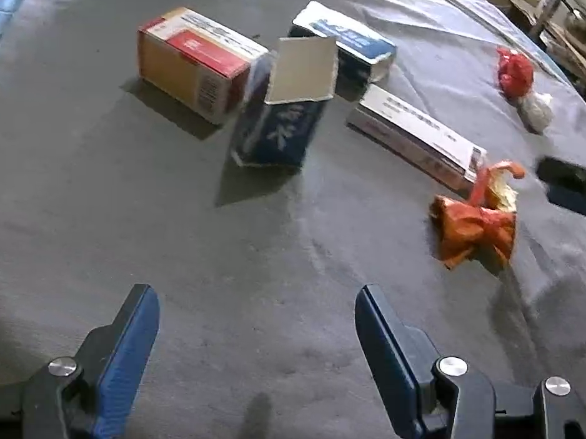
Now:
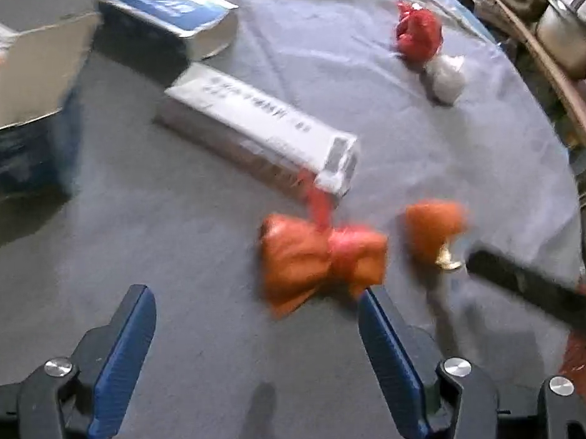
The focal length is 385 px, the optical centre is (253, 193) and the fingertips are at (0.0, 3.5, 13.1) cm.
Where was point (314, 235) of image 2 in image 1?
[471, 209]
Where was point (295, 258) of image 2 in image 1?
[462, 222]
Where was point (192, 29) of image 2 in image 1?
[373, 58]
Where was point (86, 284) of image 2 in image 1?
[317, 236]
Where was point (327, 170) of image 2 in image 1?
[471, 170]
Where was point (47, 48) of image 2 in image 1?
[311, 53]
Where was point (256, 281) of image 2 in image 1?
[432, 242]
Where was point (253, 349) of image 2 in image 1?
[433, 290]
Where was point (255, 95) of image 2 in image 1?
[417, 112]
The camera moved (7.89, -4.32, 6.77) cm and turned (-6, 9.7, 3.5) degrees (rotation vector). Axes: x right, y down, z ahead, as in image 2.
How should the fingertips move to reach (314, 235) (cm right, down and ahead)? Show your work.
In image 1: (471, 209)
Lens distortion: too large to triangulate
Depth ≈ 18.6 cm
Right of the camera = (x - centre x) · depth / focal length = (314 - 253) · 18.6 / 385 = 2.9 cm
Down from the camera = (y - centre y) · depth / focal length = (235 - 193) · 18.6 / 385 = 2.0 cm
Offset = (right, down, depth) - fingertips = (2.9, 2.0, 18.6) - (0.0, 3.5, 13.1) = (2.9, -1.5, 5.5) cm
Between the fingers? no
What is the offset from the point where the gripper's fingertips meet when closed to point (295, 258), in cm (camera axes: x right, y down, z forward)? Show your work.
In image 1: (462, 222)
Lens distortion: too large to triangulate
Depth ≈ 17.9 cm
Right of the camera = (x - centre x) · depth / focal length = (295 - 253) · 17.9 / 385 = 2.0 cm
Down from the camera = (y - centre y) · depth / focal length = (258 - 193) · 17.9 / 385 = 3.0 cm
Offset = (right, down, depth) - fingertips = (2.0, 3.0, 17.9) - (0.0, 3.5, 13.1) = (2.0, -0.5, 4.8) cm
Between the fingers? no
